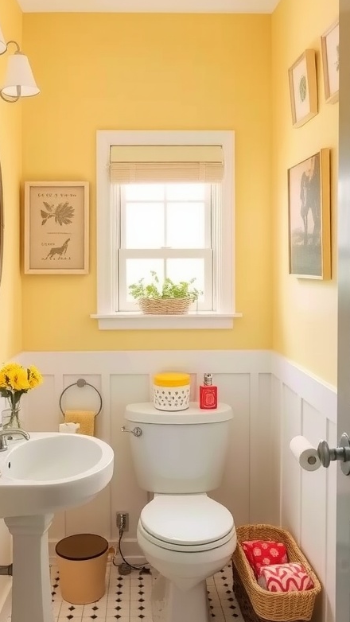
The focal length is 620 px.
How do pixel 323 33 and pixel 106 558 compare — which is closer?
pixel 323 33

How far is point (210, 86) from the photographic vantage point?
2951 millimetres

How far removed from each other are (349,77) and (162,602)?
2076 millimetres

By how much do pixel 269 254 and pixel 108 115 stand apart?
101 cm

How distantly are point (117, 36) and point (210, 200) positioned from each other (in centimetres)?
87

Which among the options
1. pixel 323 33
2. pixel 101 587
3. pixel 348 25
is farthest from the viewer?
pixel 101 587

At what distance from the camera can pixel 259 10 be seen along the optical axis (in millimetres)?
2916

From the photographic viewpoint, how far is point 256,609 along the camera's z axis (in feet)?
7.36

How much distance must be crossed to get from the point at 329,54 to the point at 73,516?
2.28m

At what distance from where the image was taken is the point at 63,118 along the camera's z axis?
2917 millimetres

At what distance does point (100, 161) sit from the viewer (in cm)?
293

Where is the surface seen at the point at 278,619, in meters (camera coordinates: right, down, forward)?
(0.37, 1.10, 2.20)

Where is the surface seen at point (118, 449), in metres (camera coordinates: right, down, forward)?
(-0.27, 0.66, 2.97)

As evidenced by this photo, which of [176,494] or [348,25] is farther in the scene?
[176,494]

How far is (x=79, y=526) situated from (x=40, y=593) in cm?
90

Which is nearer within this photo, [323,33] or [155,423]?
[323,33]

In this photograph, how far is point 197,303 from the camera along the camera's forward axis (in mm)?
3045

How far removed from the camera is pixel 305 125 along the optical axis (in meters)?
2.44

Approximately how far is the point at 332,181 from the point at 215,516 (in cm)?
134

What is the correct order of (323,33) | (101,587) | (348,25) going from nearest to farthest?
(348,25) → (323,33) → (101,587)

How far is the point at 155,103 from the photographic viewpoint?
9.64ft

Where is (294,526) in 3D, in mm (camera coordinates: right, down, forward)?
(503, 906, 2606)

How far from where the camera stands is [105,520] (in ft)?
9.81
